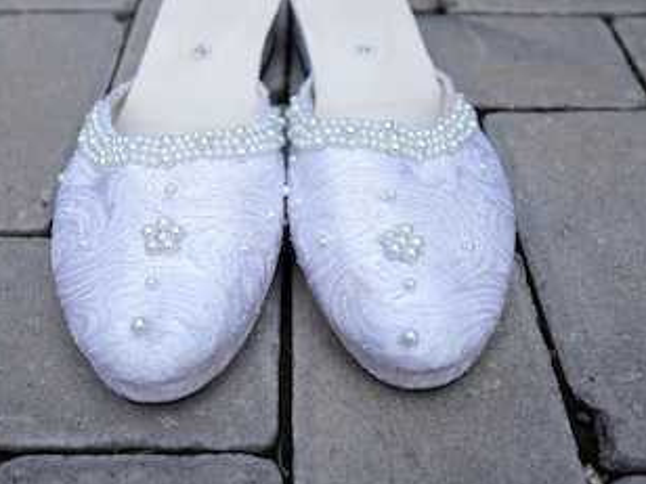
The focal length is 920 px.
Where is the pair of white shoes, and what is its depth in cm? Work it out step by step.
Position in the image: (229, 187)
Opposite edges: (53, 225), (493, 154)
Size in the image = √((493 − 53)² + (225 − 154)²) = 446 px
Physical size ≈ 18.4 cm
Distance = focal length × physical size / size in the image = 920 × 18.4 / 446 = 38.0 cm
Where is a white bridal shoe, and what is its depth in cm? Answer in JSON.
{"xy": [175, 195], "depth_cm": 37.4}
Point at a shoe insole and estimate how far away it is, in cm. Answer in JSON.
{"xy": [204, 51], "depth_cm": 46.5}
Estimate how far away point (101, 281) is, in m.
0.352
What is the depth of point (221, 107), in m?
0.440
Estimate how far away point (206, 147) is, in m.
0.389
